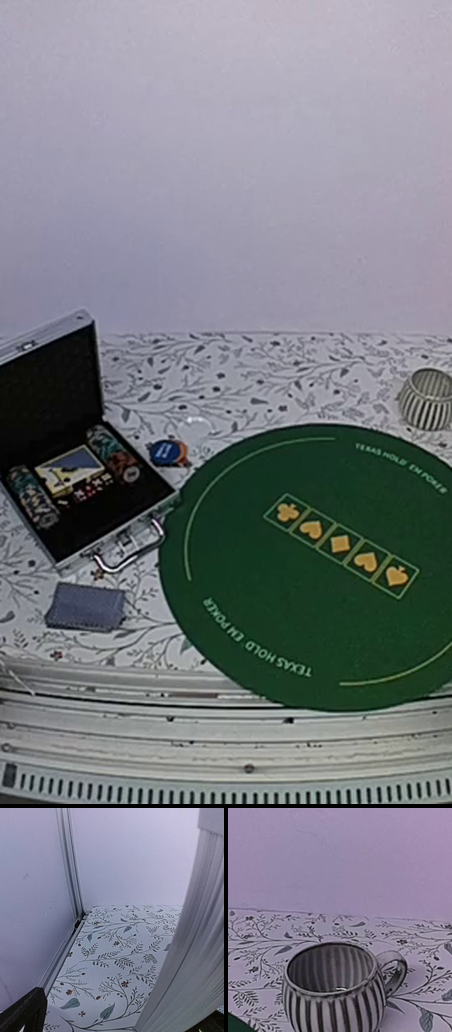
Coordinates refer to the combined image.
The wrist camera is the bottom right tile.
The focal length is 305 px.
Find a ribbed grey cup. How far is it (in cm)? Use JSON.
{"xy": [333, 994], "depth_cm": 24.1}
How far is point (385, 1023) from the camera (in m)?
0.307
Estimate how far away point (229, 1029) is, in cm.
29.1
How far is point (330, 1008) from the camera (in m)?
0.242
